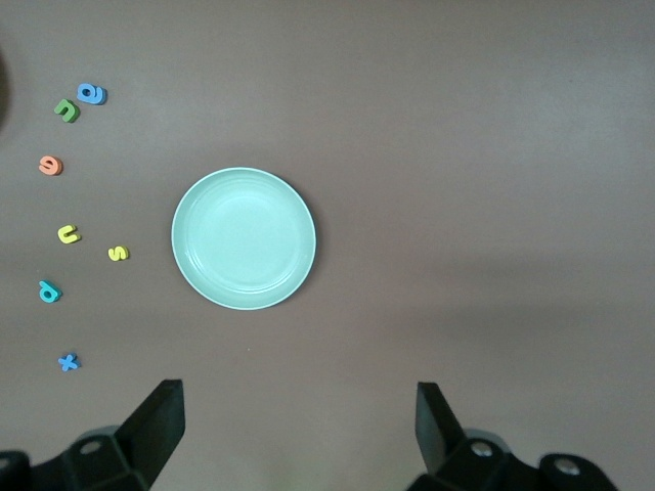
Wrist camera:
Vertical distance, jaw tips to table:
40.9 cm.
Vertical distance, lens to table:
55.9 cm.
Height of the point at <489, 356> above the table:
0.0 cm.
